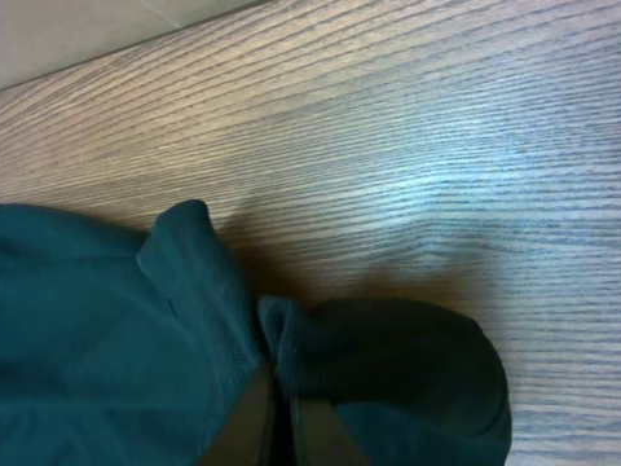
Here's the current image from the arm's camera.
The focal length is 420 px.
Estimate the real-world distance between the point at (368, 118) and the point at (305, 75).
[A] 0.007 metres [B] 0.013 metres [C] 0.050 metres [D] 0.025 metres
[C]

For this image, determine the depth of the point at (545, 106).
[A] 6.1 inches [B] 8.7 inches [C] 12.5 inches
[B]

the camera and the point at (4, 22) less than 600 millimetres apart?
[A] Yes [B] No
[A]

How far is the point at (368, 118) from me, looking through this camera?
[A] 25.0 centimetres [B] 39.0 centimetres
[A]

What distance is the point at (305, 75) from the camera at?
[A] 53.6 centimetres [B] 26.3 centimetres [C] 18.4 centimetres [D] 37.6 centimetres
[B]

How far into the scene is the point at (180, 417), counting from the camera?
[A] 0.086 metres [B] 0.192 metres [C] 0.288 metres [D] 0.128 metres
[C]

